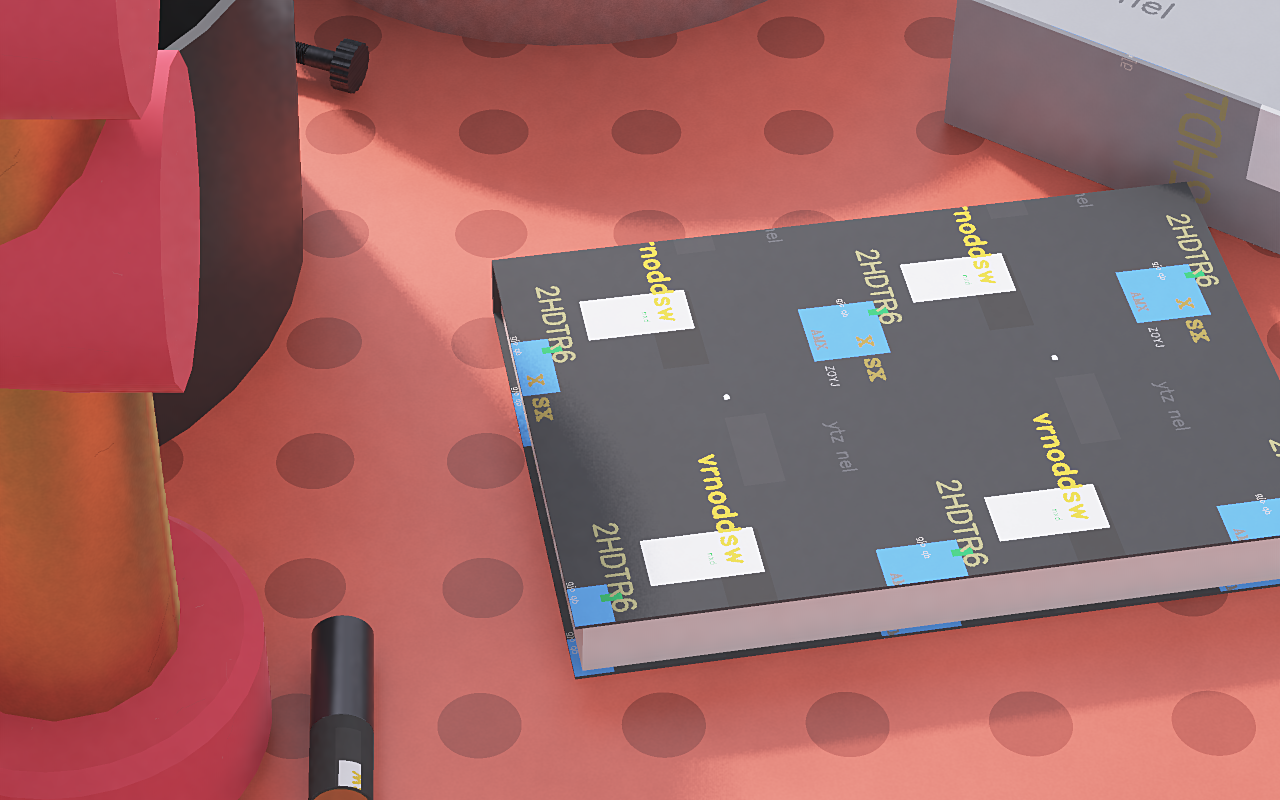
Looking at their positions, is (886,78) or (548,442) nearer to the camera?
(548,442)

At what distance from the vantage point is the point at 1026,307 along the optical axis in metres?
0.79

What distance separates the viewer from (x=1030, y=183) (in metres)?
0.85

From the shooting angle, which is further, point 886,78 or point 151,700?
point 886,78

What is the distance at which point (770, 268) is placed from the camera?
0.80 metres

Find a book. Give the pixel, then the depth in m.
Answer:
[890,426], 0.760 m

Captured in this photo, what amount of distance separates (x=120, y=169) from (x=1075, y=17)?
33.7cm

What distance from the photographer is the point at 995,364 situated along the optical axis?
2.545 feet

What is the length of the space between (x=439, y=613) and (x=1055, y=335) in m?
0.17

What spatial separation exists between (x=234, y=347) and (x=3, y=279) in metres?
0.21

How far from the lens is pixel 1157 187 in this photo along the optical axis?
0.82m

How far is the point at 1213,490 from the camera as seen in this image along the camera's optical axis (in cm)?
74.7

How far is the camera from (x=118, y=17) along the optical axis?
51.9 centimetres

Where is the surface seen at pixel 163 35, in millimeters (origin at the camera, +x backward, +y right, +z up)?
(-873, -132, 101)

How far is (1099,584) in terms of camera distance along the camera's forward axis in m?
0.74

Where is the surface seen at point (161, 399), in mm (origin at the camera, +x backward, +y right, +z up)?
(-767, -116, 0)

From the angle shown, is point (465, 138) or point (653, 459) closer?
point (653, 459)

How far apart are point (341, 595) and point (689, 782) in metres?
0.10
